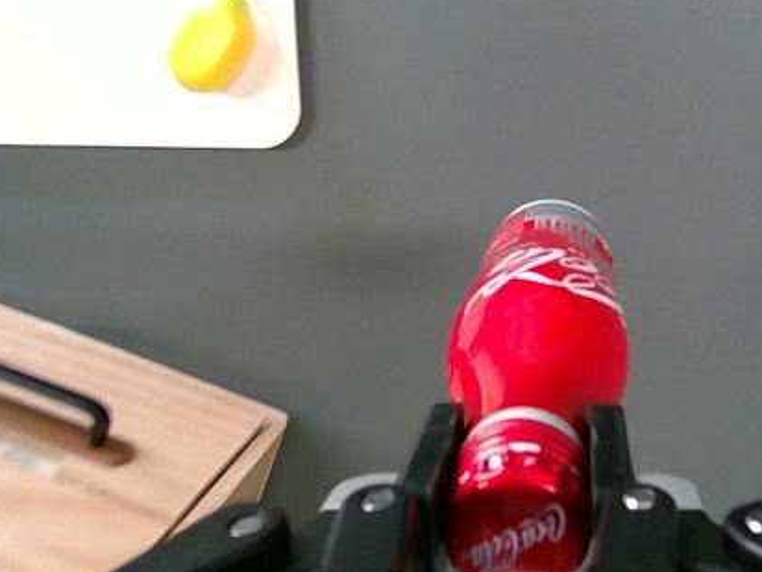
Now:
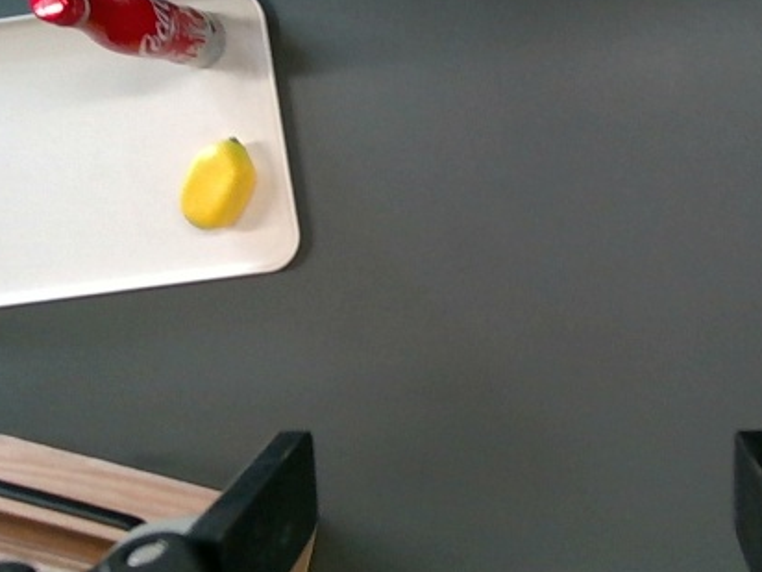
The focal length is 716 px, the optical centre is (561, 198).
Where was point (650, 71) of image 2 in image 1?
out of view
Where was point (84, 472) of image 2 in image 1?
[35, 337]
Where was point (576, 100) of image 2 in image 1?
[633, 6]
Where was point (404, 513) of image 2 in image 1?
[380, 422]
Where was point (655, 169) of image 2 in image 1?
[707, 97]
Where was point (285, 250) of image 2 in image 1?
[282, 127]
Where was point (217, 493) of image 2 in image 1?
[181, 376]
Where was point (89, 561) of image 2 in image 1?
[38, 438]
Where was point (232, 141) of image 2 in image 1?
out of view
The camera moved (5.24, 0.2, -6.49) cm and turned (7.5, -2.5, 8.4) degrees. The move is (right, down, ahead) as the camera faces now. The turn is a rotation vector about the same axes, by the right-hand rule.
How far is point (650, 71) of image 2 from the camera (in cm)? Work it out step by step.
Match in image 1: out of view, so can't triangulate
Estimated depth ~ 64.7 cm
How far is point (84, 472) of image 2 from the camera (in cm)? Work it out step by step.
Match in image 1: (35, 337)
Lens distortion: too large to triangulate
Estimated depth ~ 66.4 cm
